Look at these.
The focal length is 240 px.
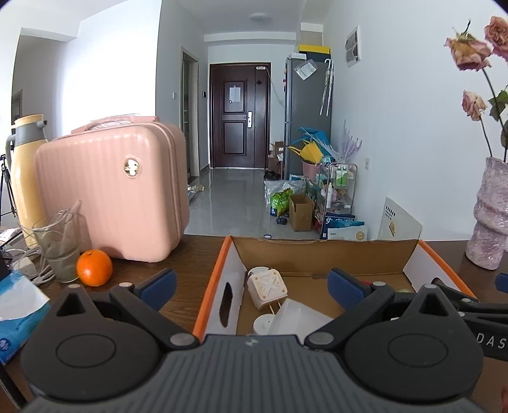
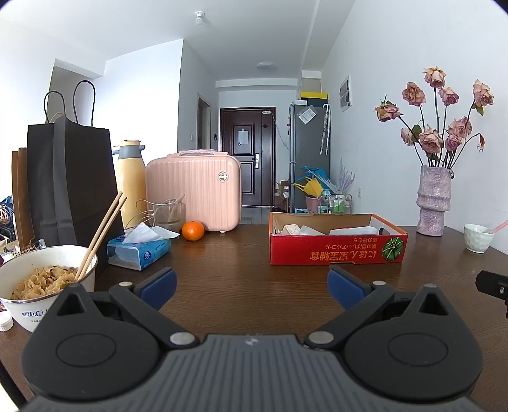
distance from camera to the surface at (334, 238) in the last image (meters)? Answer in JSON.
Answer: {"answer_m": 0.48}
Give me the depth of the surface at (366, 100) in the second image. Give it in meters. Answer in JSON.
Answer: {"answer_m": 1.70}
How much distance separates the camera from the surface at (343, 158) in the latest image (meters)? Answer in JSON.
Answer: {"answer_m": 2.56}
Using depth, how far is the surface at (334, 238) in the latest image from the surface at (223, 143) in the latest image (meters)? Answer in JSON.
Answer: {"answer_m": 4.82}
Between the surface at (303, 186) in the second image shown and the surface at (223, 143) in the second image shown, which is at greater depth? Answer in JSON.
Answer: {"answer": "surface at (223, 143) in the second image shown"}
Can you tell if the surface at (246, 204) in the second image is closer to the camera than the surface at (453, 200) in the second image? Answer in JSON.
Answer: {"answer": false}
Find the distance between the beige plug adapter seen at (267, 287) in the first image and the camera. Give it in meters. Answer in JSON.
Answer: {"answer_m": 0.29}
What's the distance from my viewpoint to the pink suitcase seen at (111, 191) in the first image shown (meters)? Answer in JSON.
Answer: {"answer_m": 0.33}
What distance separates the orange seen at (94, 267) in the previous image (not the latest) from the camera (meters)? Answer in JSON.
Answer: {"answer_m": 0.31}
